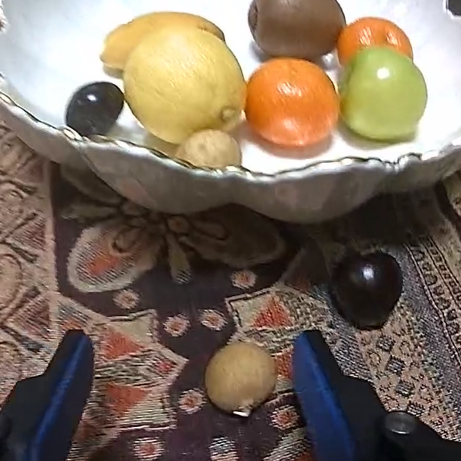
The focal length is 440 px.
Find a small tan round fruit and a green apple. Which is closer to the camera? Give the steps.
Small tan round fruit: pixel (241, 377), depth: about 12.8 cm
Green apple: pixel (383, 91), depth: about 18.5 cm
Depths: 12.8 < 18.5
Closer to the camera: small tan round fruit
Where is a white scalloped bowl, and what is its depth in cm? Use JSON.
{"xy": [269, 198], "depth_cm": 13.2}
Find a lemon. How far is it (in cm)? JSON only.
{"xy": [184, 81], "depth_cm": 17.1}
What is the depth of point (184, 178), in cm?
12.6
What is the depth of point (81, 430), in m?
0.132
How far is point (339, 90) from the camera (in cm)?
20.2
